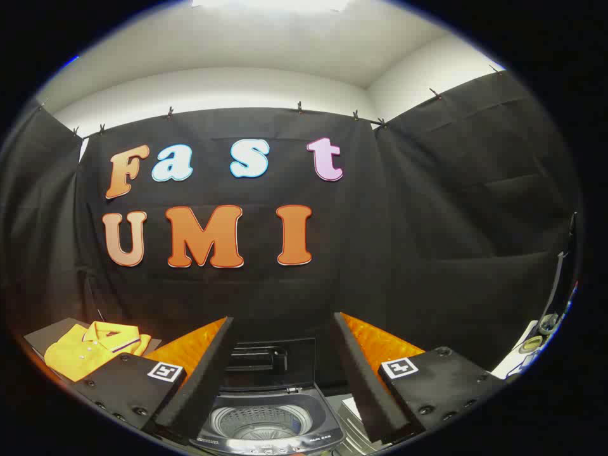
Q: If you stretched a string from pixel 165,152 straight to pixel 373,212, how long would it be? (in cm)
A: 119.2 cm.
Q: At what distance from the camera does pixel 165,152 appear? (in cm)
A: 86.9 cm.
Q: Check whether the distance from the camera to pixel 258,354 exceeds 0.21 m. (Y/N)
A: Y.
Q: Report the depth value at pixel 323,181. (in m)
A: 1.033 m.
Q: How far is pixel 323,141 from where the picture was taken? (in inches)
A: 42.8 in.
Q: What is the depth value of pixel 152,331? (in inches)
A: 30.7 in.
